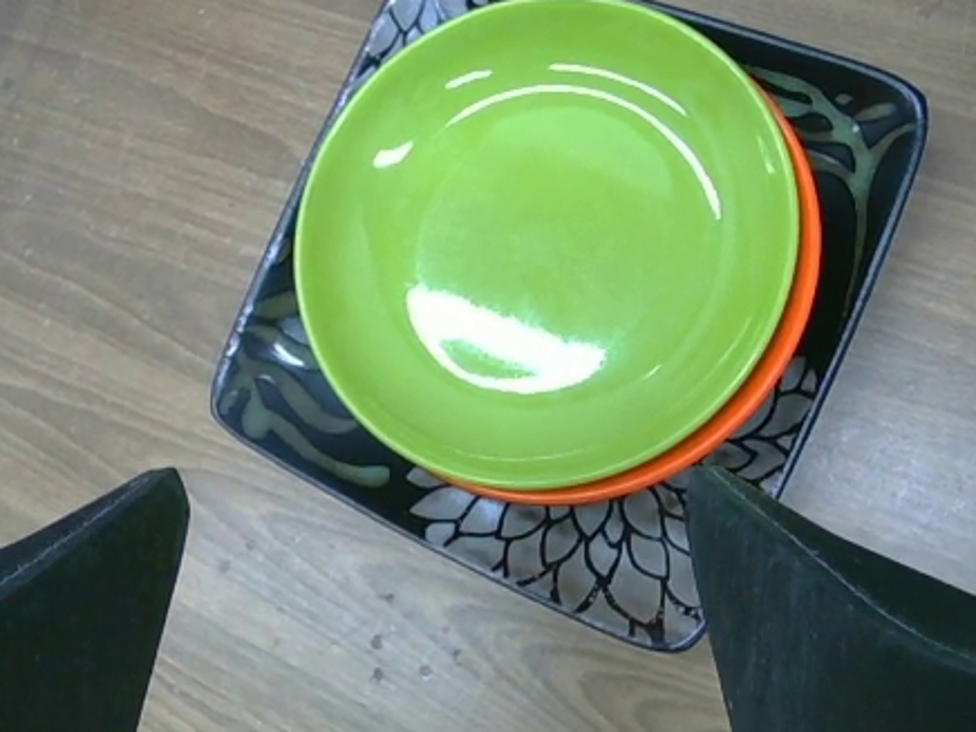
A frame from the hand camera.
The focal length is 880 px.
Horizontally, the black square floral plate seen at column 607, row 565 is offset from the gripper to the right.
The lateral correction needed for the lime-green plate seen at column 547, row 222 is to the right.
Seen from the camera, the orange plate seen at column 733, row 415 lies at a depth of 24cm.
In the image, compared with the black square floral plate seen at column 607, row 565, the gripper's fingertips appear higher.
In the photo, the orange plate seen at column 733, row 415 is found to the right of the gripper.
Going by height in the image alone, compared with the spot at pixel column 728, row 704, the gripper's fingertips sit higher.
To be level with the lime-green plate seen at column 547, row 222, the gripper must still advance 13cm.
